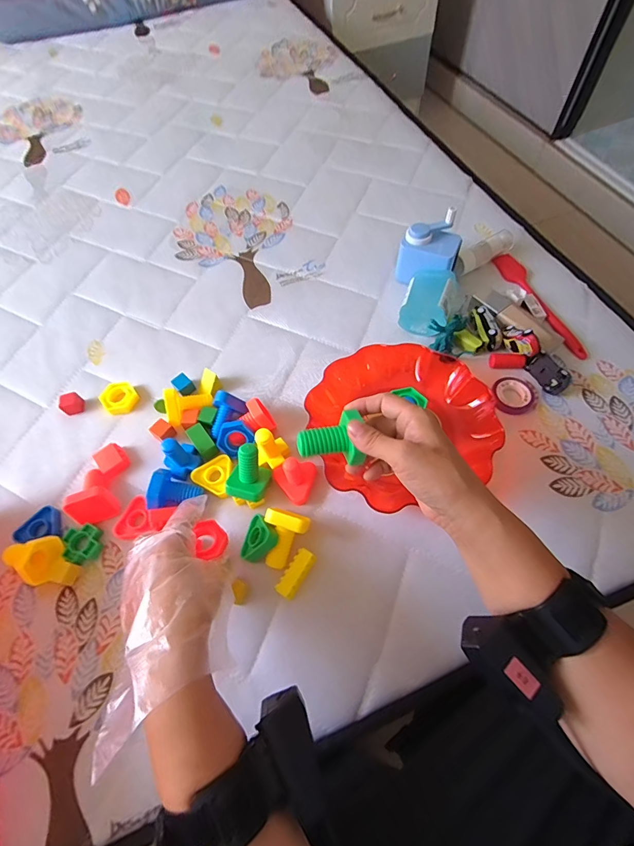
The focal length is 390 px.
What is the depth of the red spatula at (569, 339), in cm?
56.4
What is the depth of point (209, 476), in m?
0.45
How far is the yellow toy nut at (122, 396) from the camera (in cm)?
51.3
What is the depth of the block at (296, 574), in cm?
39.8
